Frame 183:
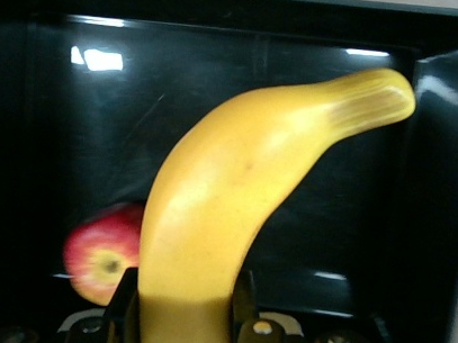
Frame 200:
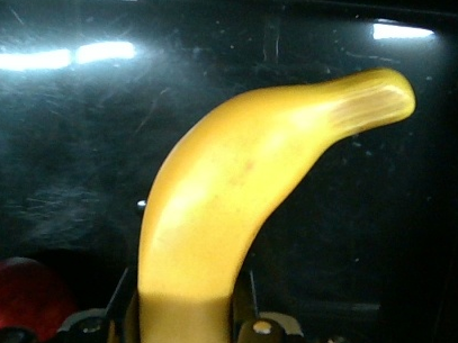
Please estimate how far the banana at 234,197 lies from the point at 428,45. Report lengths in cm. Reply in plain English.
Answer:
As the crow flies, the banana at 234,197 to the point at 428,45 is 12.1cm.
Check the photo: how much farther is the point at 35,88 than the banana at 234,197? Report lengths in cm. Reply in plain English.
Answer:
The depth of the point at 35,88 minus the depth of the banana at 234,197 comes out to 8.3cm.
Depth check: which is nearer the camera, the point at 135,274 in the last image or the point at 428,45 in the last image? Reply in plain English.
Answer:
Out of the point at 135,274 in the last image and the point at 428,45 in the last image, closest to the camera is the point at 135,274 in the last image.
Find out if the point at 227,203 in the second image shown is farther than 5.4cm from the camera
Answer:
yes
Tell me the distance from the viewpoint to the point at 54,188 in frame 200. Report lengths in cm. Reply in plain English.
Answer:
Measured from the camera, the point at 54,188 in frame 200 is 22.5cm away.
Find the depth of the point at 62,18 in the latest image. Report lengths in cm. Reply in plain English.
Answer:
The depth at the point at 62,18 in the latest image is 20.4cm.
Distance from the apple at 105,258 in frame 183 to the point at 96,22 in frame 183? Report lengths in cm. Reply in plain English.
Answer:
The actual distance between the point at 96,22 in frame 183 and the apple at 105,258 in frame 183 is close to 17.8cm.
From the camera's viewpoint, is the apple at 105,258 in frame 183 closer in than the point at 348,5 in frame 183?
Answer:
no
